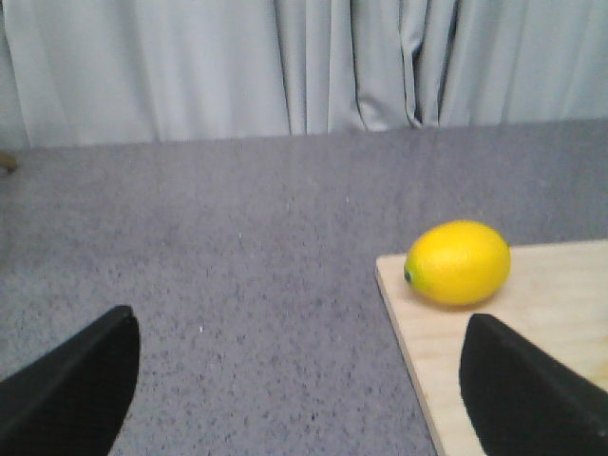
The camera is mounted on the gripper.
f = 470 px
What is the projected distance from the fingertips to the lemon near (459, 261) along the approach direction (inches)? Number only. 8
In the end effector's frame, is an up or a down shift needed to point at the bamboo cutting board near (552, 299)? down
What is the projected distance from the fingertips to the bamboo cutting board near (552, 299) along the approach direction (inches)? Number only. 9
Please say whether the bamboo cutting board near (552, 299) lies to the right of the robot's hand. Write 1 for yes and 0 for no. 1
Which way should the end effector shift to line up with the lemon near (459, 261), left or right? right
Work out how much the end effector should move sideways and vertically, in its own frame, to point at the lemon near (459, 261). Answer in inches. 5 to the right; 3 down
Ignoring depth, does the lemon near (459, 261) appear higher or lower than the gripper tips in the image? higher
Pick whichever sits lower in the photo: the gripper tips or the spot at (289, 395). the spot at (289, 395)
